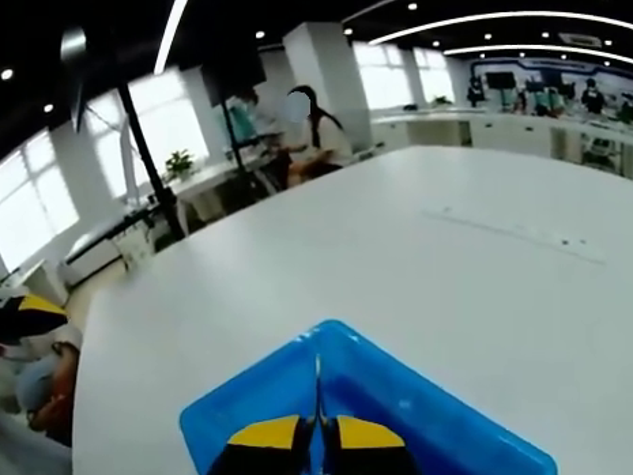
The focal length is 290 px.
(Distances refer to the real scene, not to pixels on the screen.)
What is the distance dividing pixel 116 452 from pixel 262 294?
0.24m

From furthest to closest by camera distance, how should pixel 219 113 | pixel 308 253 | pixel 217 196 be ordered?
pixel 217 196, pixel 219 113, pixel 308 253

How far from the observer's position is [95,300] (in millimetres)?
476

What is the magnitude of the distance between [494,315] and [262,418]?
0.21 meters

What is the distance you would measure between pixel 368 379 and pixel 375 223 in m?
0.31

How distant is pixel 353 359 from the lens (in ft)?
0.56

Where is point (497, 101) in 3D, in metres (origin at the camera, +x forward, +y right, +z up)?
(4.020, 3.207, 2.585)

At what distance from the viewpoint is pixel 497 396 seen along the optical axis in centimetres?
14.3

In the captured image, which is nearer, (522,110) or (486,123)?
(486,123)

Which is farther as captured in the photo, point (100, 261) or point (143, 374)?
point (100, 261)

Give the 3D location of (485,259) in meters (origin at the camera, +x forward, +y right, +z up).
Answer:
(0.290, 0.194, -0.019)

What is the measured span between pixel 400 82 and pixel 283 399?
606.2 centimetres

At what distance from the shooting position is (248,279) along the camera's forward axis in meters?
0.38

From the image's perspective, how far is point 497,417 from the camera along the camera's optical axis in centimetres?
13.0

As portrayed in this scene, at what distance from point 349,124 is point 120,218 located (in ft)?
6.30

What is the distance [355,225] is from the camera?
45.6 centimetres

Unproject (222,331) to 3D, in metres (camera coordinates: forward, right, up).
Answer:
(0.285, -0.102, -0.099)

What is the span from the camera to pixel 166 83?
3.36 meters

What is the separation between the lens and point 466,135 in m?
3.15

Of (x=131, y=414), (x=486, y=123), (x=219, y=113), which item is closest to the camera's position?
(x=131, y=414)

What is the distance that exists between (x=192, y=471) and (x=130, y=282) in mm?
479

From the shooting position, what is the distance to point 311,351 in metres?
0.18

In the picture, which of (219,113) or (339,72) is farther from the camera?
(339,72)
